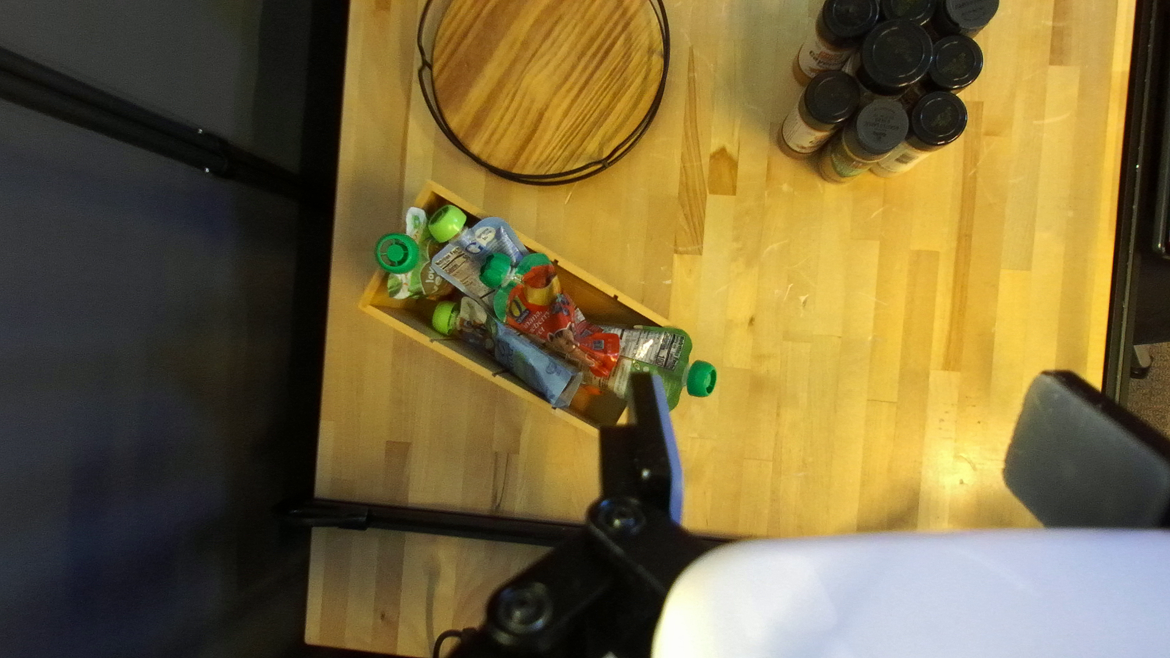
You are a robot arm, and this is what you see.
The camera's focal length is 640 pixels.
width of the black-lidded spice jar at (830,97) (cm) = 4
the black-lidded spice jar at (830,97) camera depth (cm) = 52
